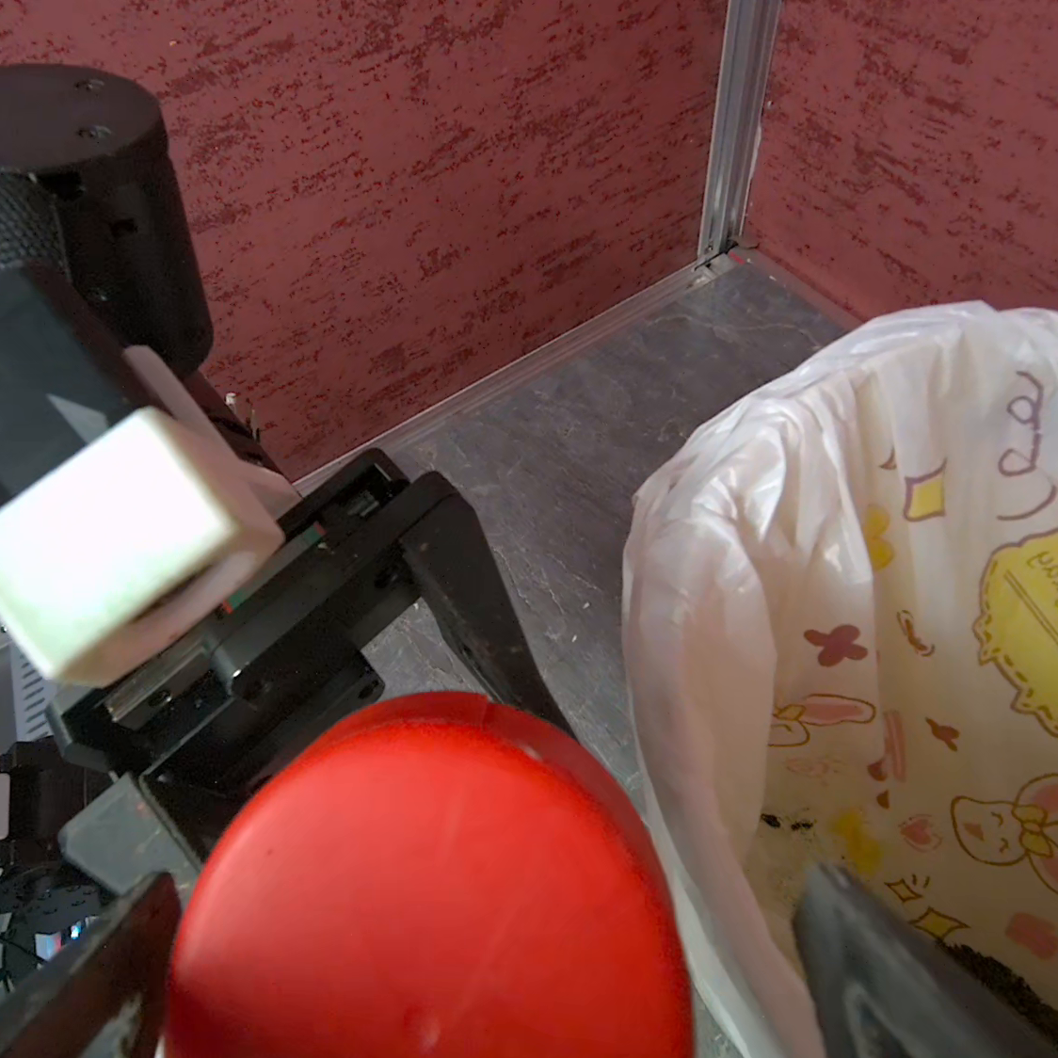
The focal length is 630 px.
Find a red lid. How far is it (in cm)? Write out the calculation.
Pixel: (428, 954)
Endpoints: (187, 911), (671, 911)
Span in the image = 671 - 187 = 484 px
Physical span ≈ 5.9 cm
Distance = focal length × physical span / span in the image = 630 × 5.9 / 484 = 7.7 cm
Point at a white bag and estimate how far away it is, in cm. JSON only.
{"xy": [1012, 614], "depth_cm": 26.3}
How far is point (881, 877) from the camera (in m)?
0.354
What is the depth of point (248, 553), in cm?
9.1
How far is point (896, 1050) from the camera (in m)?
0.076
